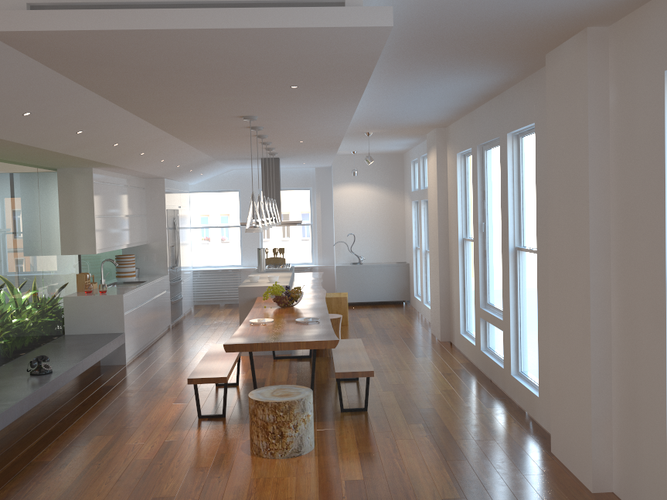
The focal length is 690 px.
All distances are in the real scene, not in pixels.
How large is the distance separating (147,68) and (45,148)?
7.21 ft

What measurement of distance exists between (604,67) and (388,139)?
6026 millimetres

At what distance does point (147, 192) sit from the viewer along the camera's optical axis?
10337 millimetres

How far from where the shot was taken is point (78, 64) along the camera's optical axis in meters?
3.71

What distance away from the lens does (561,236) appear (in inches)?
172

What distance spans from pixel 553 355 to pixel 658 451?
118cm

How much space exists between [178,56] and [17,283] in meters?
4.09

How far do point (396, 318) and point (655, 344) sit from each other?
24.1 ft

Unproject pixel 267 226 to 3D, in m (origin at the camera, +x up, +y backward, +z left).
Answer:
(0.22, -6.63, 0.64)

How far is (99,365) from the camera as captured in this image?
7909 mm

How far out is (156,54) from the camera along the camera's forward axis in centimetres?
352

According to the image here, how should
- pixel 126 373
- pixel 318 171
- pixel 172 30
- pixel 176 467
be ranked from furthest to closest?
pixel 318 171, pixel 126 373, pixel 176 467, pixel 172 30

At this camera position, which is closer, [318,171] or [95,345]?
[95,345]

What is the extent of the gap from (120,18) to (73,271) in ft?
19.1

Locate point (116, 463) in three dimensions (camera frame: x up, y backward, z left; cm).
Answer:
(-147, -479, 150)

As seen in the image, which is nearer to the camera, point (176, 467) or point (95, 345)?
point (176, 467)

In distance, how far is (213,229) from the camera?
1308cm

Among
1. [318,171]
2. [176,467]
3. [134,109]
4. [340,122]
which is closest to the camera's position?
[176,467]

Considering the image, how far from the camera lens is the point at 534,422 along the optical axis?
5.35m

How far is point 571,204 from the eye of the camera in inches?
165

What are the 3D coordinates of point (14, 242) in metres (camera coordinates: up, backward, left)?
(0.08, -6.68, 3.07)

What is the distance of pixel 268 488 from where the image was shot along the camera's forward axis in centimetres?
426
